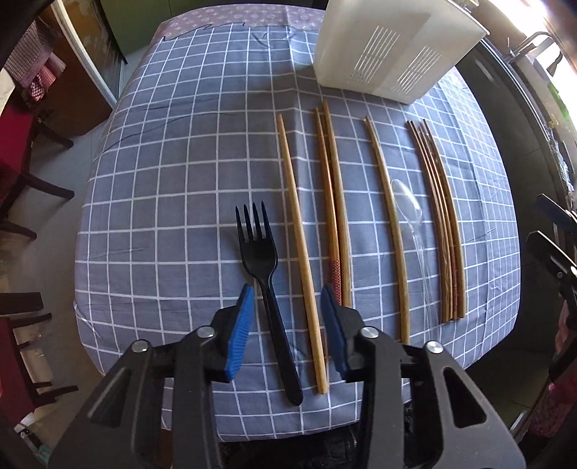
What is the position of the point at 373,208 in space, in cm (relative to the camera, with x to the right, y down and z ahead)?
(7.7, -2.4, 18.3)

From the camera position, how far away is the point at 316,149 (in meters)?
0.184

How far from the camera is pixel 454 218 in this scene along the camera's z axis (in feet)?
0.637

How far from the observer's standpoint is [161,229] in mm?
156

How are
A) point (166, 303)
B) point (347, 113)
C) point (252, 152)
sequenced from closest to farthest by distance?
point (166, 303)
point (252, 152)
point (347, 113)

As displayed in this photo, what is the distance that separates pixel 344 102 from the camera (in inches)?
7.79

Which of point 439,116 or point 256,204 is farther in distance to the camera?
point 439,116

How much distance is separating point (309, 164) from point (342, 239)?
0.069 metres

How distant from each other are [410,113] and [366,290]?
8.59 inches

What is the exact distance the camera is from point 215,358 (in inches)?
2.54

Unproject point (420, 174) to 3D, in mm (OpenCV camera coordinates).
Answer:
(143, -66, 198)

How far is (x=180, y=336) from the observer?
0.146 meters

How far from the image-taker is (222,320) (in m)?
0.083

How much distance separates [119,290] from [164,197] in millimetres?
88

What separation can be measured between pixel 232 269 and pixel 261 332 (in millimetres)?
53

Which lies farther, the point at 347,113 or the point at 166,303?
the point at 347,113

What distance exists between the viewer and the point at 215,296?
155 mm

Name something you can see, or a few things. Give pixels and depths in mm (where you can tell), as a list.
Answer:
- black plastic fork [258, 248]: 162 mm
- clear plastic spoon [407, 205]
